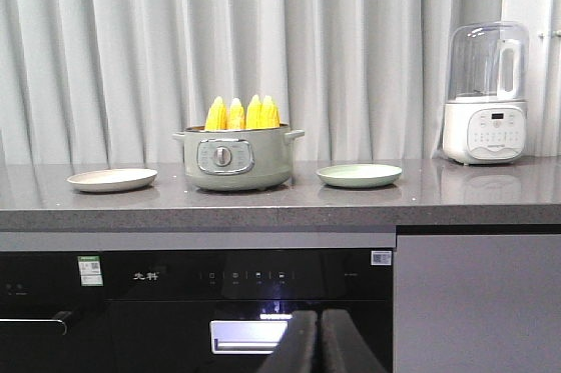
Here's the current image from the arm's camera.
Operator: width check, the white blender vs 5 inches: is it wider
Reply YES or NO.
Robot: YES.
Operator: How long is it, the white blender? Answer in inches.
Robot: 14.1 inches.
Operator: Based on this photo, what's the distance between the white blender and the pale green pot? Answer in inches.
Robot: 28.7 inches.
